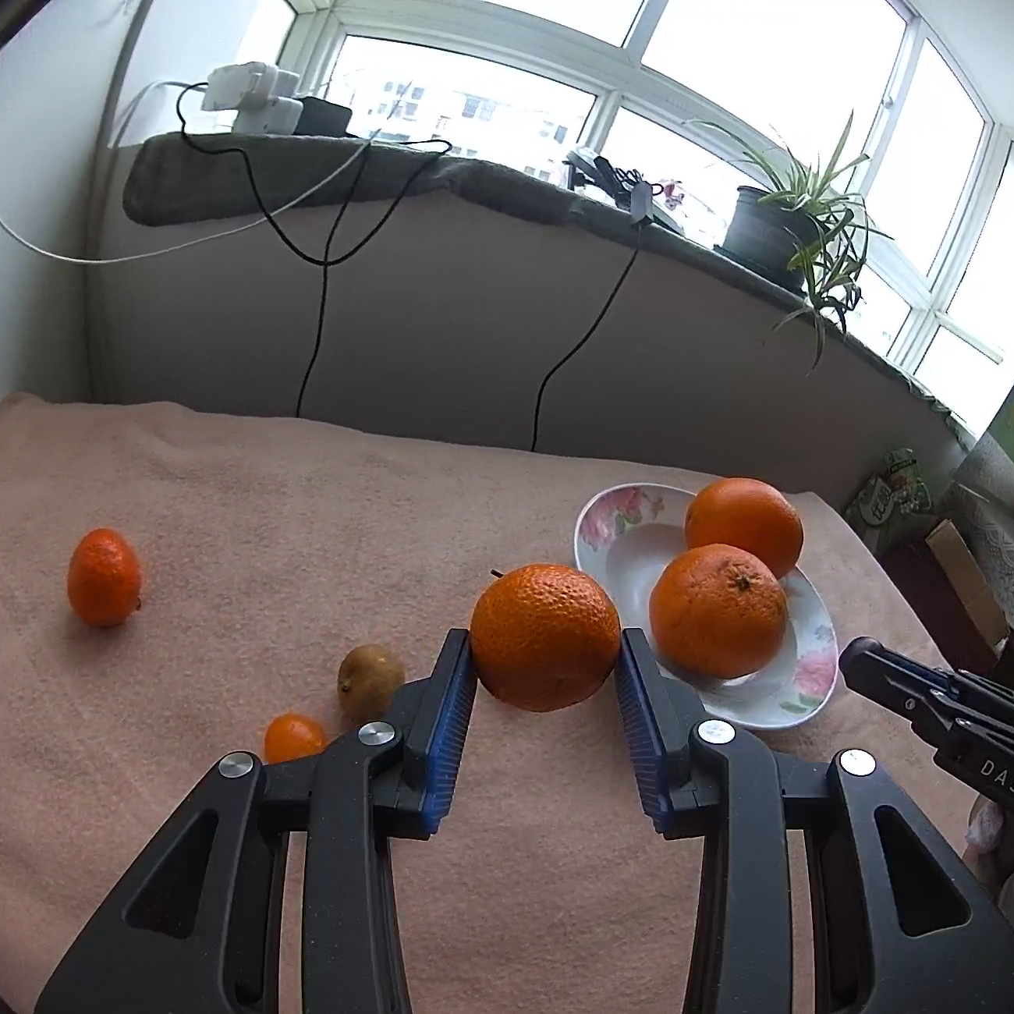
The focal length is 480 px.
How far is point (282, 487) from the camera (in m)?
0.239
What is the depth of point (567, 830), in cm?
15.5
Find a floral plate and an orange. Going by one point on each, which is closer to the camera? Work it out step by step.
Floral plate: at (631, 530), depth ≈ 29.3 cm
Orange: at (544, 628), depth ≈ 10.2 cm
Comparison: 10.2 < 29.3
Answer: orange
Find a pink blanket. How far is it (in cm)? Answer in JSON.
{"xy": [288, 544], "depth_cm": 21.4}
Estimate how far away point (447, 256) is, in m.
0.366
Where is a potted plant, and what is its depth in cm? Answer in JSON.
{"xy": [778, 234], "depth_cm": 47.5}
